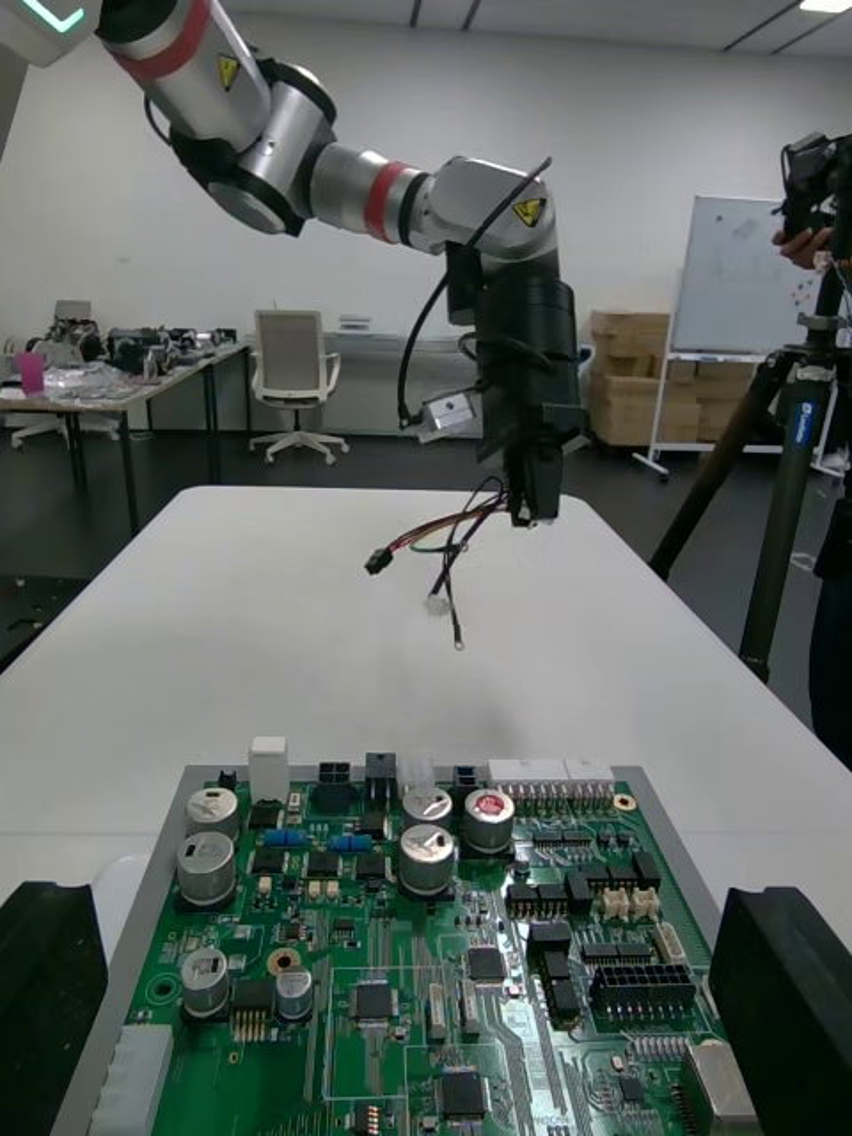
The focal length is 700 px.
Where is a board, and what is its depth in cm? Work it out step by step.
Position in the image: (732, 286)
Endpoints: (742, 353), (751, 200)
Span in the image = sqrt((751 - 742)**2 + (353 - 200)**2) = 153 px
Physical span ~ 85.2 cm
Depth = focal length * physical span / span in the image = 700 * 85.2 / 153 = 389.8 cm
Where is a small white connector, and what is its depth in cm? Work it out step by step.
Position in the image: (132, 1094)
Endpoints: (108, 1075), (161, 1088)
Span in the image = sqrt((161 - 108)**2 + (1088 - 1075)**2) = 55 px
Physical span ~ 1.3 cm
Depth = focal length * physical span / span in the image = 700 * 1.3 / 55 = 16.5 cm
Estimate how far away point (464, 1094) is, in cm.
17.1
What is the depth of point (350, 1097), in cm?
17.0
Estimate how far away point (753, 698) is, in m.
0.642
